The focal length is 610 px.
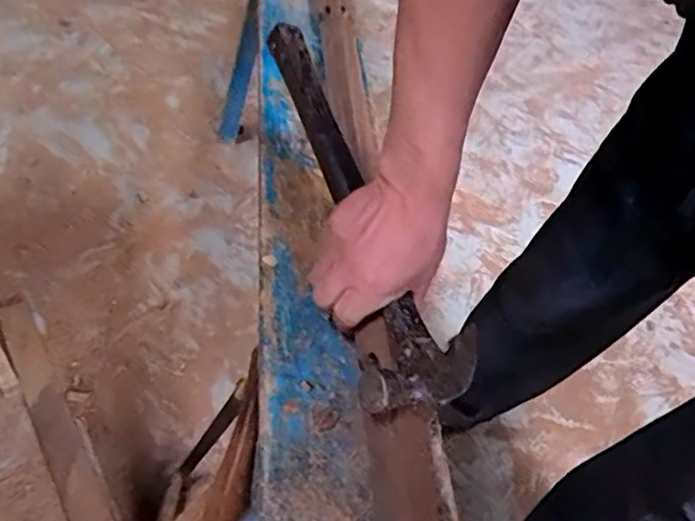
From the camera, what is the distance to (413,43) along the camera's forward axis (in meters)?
0.41

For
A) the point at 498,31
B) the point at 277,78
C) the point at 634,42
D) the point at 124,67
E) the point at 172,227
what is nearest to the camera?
the point at 498,31

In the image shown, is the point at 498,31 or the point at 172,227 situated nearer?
the point at 498,31

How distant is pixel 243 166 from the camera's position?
56.33 inches

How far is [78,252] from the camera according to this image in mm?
1236

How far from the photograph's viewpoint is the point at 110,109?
150.2cm

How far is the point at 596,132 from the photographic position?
170.0cm

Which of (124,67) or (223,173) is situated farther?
(124,67)

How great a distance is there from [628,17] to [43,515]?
232.0 centimetres

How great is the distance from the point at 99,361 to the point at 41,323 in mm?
145

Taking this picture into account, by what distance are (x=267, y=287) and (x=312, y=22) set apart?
477 millimetres

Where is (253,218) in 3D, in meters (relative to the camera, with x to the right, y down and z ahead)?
(-0.208, -0.093, 1.337)

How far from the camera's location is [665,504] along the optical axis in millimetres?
597

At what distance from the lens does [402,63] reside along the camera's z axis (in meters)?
0.42

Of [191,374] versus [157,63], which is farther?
[157,63]

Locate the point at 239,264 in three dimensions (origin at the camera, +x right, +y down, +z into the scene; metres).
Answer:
(-0.220, 0.009, 1.234)

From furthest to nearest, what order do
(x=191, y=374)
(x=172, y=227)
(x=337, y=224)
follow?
(x=172, y=227) → (x=191, y=374) → (x=337, y=224)

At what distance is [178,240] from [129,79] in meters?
0.57

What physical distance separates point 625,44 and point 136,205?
1.74 metres

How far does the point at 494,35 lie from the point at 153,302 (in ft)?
3.03

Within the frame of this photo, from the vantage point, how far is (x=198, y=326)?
1.12 meters

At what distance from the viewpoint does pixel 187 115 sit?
1.54 meters

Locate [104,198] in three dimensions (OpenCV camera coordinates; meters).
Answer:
(-0.537, -0.138, 1.340)
